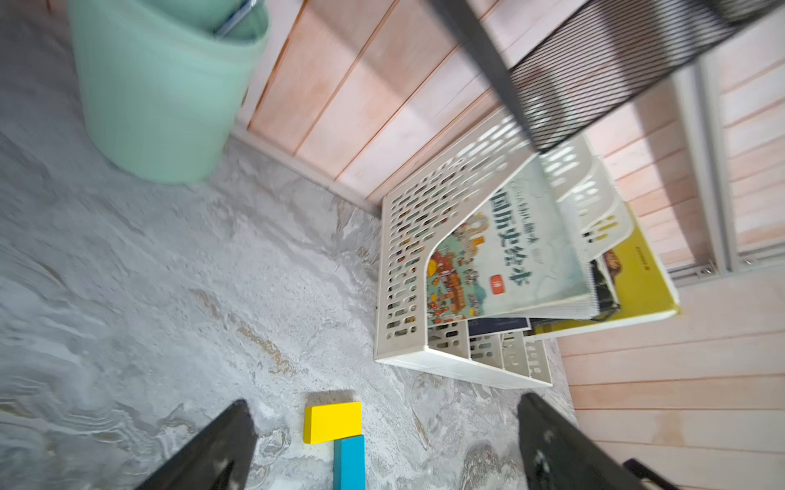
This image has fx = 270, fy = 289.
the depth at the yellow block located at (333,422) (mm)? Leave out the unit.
277
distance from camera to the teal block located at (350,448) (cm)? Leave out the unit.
28
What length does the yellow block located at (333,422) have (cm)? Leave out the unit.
6
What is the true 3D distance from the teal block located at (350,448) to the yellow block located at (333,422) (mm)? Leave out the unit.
31
